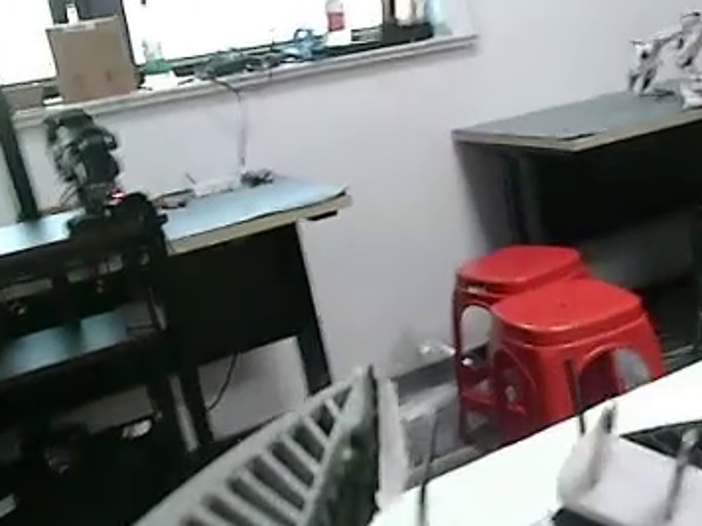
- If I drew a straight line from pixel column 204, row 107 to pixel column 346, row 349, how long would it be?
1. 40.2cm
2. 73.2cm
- 2
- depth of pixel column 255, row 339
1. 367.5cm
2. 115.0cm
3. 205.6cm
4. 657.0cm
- 3
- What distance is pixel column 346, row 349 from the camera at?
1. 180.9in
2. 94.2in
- 2
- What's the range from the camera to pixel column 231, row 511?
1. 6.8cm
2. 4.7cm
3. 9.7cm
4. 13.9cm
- 3
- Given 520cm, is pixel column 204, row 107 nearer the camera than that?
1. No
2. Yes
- 2
